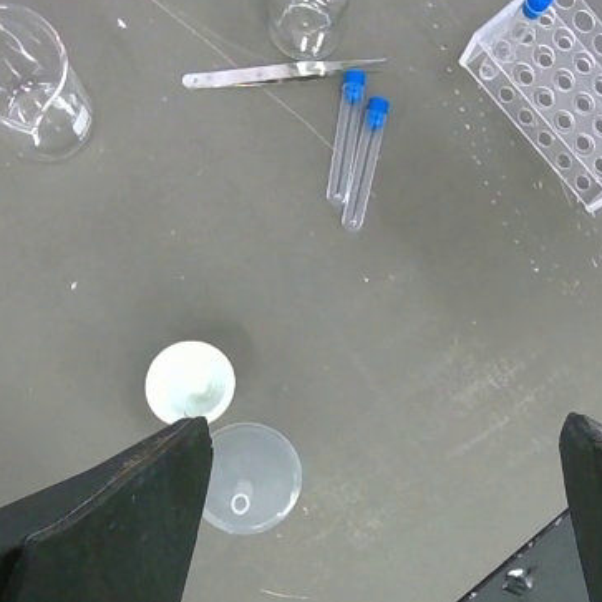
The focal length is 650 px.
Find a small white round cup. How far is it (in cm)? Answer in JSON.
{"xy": [191, 382], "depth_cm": 34.8}
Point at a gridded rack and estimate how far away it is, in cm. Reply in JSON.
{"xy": [556, 70], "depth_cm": 43.3}
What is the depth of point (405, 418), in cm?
39.7
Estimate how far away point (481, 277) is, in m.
0.413
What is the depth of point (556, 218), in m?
0.426
